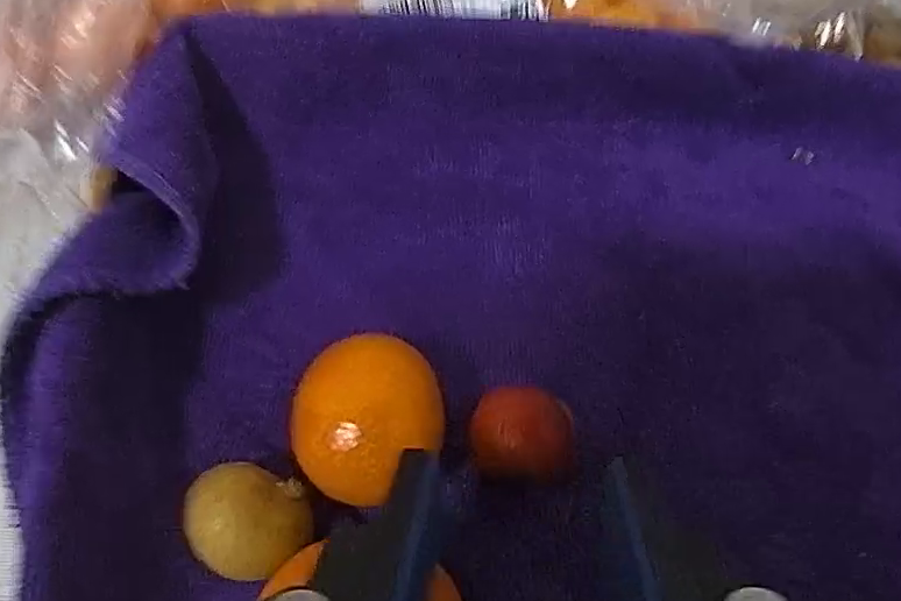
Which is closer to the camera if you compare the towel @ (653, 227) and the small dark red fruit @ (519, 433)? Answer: the small dark red fruit
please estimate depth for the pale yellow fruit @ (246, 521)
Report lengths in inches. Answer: 4.8in
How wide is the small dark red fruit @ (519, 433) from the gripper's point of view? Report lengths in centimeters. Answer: 2.2cm
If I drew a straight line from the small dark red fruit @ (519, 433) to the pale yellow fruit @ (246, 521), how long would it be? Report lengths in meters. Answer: 0.057m
